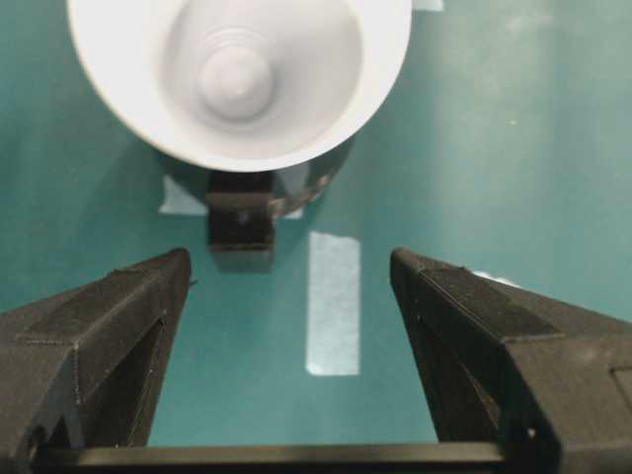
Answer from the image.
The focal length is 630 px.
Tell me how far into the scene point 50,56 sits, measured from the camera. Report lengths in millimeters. Roughly 238 mm.
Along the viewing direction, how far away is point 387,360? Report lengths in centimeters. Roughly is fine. Roughly 21 cm.
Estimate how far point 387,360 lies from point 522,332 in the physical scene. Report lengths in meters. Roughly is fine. Roughly 0.13 m.
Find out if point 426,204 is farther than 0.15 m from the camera Yep.
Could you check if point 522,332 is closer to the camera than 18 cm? Yep.
